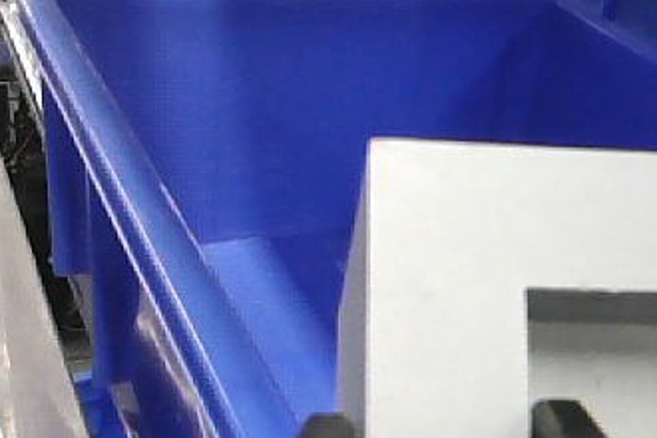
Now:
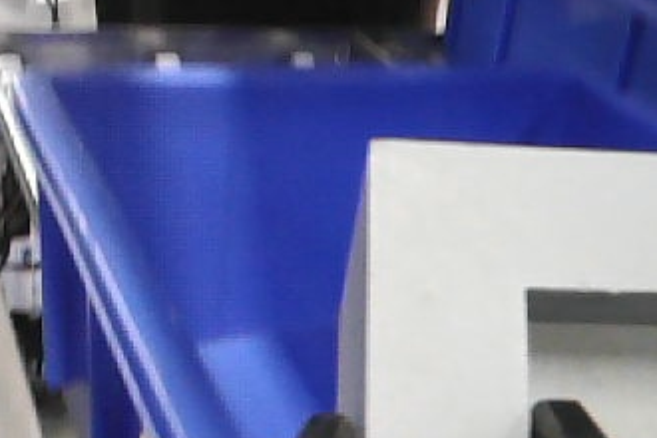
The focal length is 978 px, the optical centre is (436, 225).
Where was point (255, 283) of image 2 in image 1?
[251, 190]
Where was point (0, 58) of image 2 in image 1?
out of view
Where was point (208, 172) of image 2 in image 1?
[205, 81]
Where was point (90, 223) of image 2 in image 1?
[94, 107]
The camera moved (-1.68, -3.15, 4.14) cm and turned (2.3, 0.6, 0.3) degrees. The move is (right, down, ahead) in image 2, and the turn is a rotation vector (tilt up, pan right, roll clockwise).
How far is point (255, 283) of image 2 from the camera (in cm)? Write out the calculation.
In image 1: (251, 190)
Lens distortion: small
With the camera's turn undone = (251, 190) rotated by (-2.3, -0.6, -0.3) degrees = (240, 230)
Shift in y = 230 − 283 = -53 px
Pixels from centre = 230 − 225 = 5 px
Depth = (focal length × move down − pixels from centre × move ahead) ÷ shift = (978 × (-3.15) − 5 × 4.14) ÷ (-53) = (-3080.7 − 20.7) ÷ (-53) = -3101.4 ÷ (-53) = 58.5 cm
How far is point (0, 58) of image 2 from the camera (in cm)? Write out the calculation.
In image 1: out of view, so can't triangulate
Estimated depth ≈ 93.9 cm
